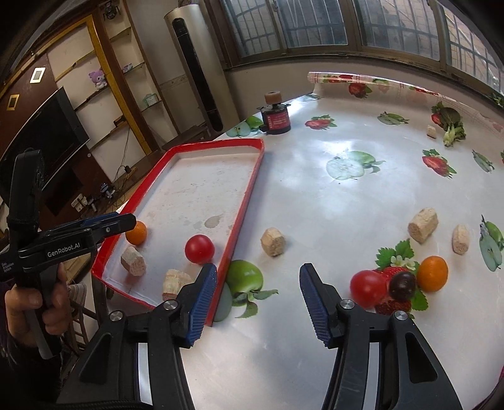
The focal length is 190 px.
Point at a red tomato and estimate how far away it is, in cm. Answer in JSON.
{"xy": [200, 249], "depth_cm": 19.7}
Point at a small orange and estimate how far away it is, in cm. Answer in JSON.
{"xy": [137, 235], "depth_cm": 23.5}
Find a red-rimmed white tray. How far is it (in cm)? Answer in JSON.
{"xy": [198, 188], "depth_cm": 30.5}
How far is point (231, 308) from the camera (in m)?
0.175
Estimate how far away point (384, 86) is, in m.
0.369
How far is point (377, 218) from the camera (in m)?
0.196
